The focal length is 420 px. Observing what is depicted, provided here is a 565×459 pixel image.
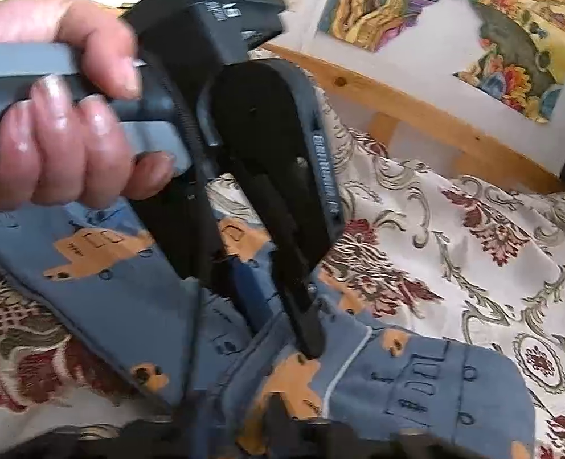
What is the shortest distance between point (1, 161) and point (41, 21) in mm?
62

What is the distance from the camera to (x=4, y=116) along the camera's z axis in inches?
4.43

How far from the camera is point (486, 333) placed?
34.6cm

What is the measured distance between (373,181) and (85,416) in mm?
488

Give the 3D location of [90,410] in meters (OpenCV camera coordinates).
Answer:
(-0.078, 0.072, 0.149)

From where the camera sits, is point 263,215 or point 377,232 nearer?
point 263,215

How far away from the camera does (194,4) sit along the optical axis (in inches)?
6.13

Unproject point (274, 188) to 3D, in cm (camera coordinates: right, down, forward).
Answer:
(-0.3, -1.8, 18.2)

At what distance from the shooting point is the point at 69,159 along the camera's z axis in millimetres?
130

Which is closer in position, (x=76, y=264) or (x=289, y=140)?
(x=289, y=140)

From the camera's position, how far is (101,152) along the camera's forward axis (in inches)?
5.46

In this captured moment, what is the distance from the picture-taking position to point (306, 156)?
0.554ft

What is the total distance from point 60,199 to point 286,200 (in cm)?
9.2

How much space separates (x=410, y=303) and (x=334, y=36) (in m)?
0.659

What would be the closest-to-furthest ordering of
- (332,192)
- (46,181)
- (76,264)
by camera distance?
(46,181) → (332,192) → (76,264)

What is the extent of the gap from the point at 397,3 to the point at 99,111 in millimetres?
839

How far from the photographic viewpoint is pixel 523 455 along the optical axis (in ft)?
0.511

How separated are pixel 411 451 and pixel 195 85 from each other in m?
0.155

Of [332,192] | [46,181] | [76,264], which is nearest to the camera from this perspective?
[46,181]

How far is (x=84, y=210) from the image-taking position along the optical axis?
28.6cm

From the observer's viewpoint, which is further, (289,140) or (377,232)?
(377,232)

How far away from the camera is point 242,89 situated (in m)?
0.165

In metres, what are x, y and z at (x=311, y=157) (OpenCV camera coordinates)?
(0.012, -0.029, 0.169)
